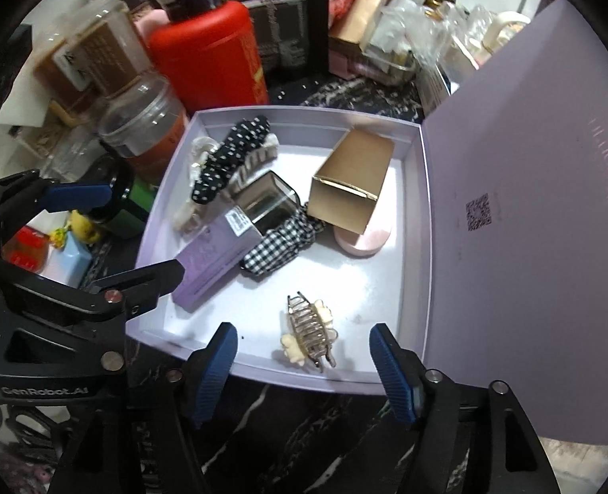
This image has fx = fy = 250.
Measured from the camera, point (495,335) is 82 mm away.
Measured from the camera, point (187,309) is 201 mm away.
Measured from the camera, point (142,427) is 166 mm away.
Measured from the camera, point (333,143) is 236 mm away.
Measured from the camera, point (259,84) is 204 mm away.
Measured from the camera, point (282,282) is 204 mm away.
